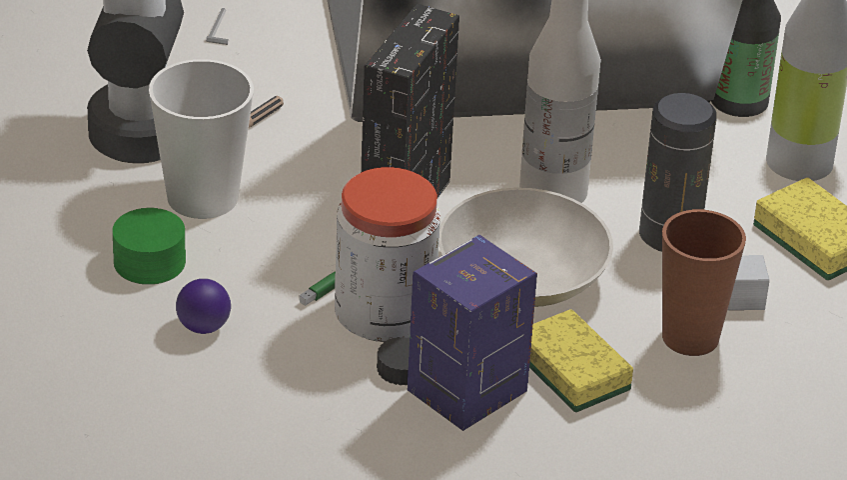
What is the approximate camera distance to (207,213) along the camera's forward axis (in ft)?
7.489

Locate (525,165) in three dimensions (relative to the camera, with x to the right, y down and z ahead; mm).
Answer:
(88, -64, 2306)

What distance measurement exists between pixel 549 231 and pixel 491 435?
24.9 cm

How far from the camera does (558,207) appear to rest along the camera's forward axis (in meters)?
2.269

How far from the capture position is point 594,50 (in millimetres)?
2239

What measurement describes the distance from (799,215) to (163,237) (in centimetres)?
53.8

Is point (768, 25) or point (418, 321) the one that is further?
point (768, 25)

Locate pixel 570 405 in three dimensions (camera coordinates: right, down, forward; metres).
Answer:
(0.116, 0.130, 2.111)

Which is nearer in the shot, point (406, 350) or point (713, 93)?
point (406, 350)

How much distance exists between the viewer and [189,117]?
7.242 feet

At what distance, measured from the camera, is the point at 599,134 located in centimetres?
240.7

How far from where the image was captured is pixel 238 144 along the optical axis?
224.8cm

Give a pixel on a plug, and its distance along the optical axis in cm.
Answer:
[319,289], 220.2 cm

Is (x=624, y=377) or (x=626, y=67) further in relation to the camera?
(x=626, y=67)

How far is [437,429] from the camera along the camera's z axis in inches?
82.24

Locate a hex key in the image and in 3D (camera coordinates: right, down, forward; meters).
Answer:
[215,29], at (-0.194, -0.196, 2.506)

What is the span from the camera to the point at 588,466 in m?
2.063

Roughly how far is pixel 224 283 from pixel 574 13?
36.5cm

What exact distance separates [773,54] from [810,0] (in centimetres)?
14.3
